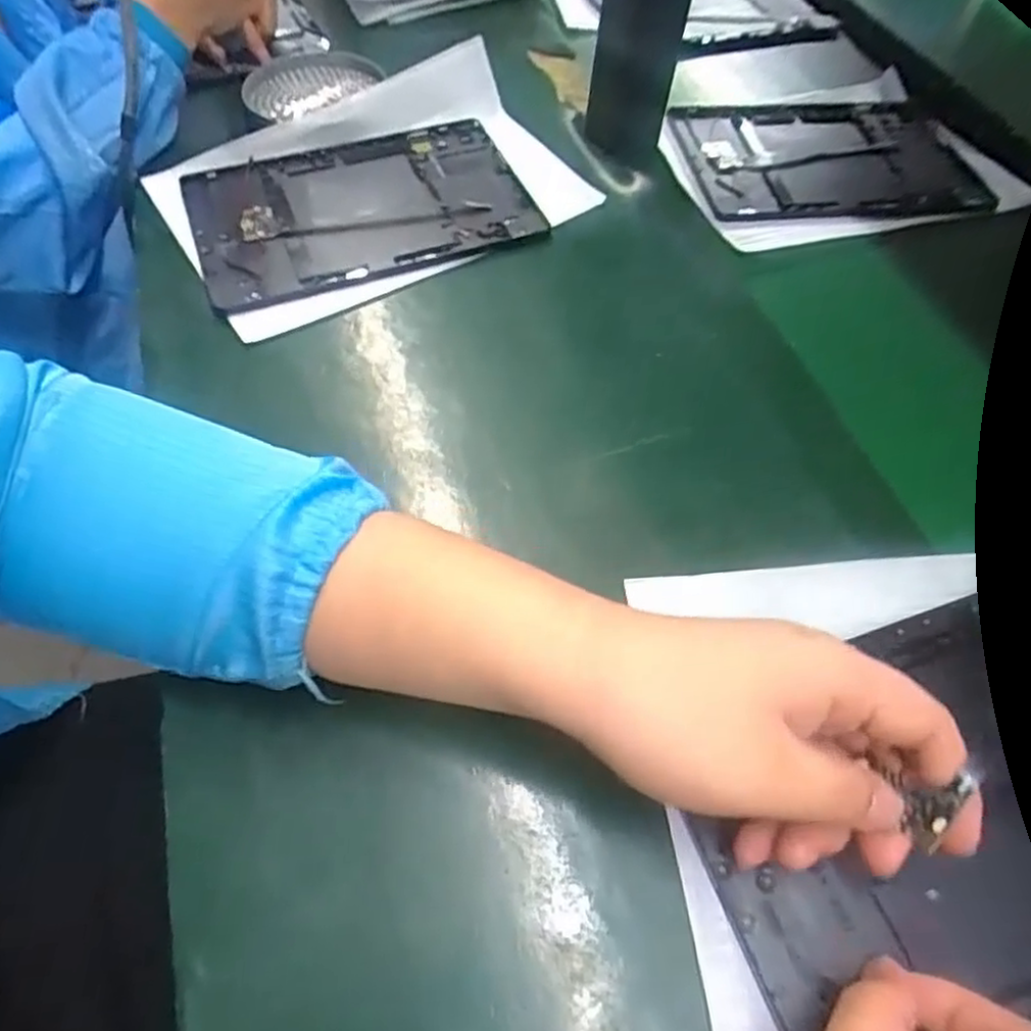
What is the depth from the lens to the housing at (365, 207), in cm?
52.5
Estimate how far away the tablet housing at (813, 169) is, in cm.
61.2
